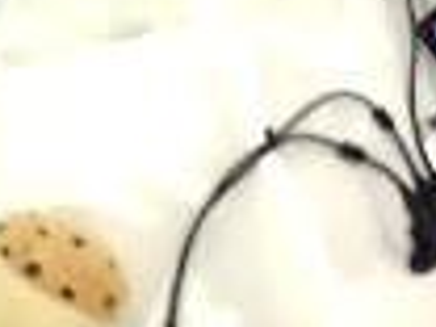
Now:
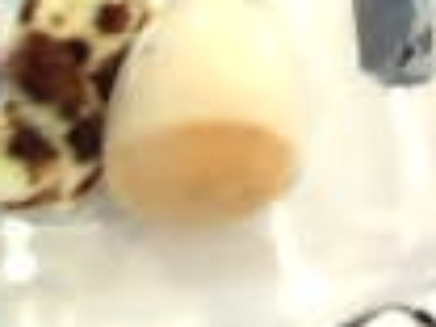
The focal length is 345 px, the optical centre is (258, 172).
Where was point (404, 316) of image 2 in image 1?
[328, 153]
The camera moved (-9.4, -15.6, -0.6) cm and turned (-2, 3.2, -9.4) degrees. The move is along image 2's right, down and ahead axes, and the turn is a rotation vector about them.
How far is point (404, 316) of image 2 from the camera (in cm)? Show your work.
Same point in image 1: (328, 153)
Lens distortion: too large to triangulate
Depth by eye ≈ 28.7 cm
